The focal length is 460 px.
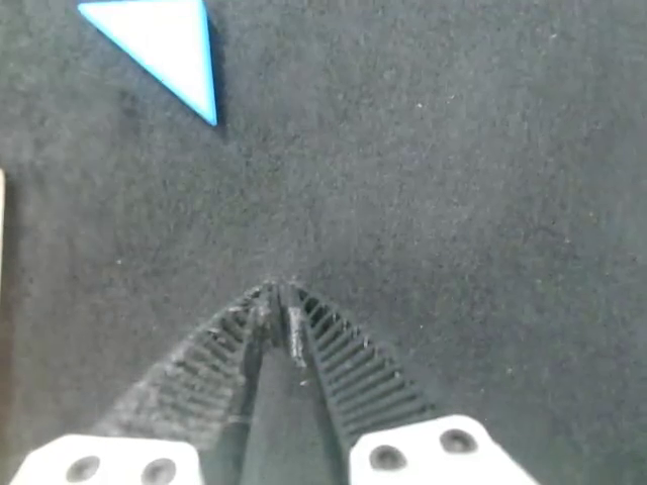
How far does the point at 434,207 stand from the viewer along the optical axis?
14.5 centimetres

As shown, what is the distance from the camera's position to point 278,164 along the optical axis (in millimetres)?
141

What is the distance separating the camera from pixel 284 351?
5.36 inches

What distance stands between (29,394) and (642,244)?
19.7cm

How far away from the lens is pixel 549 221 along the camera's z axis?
0.487 feet

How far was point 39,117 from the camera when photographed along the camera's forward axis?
0.136 meters

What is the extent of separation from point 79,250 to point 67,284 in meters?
0.011

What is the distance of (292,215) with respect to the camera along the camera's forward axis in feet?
0.465

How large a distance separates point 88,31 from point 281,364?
11.4 centimetres

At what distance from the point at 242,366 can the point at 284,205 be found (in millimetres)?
59

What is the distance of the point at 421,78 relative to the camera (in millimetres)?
145

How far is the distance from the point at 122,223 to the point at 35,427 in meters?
0.065

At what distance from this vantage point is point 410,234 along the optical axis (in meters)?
0.145

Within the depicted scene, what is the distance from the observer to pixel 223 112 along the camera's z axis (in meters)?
0.140

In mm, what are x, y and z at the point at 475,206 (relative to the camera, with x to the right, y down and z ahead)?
(50, -9, 146)

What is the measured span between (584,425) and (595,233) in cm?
6.3

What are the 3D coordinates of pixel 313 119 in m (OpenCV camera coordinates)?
(-0.001, -0.036, 0.142)

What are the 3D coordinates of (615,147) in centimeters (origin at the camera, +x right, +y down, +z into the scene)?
(9.7, -2.9, 15.0)
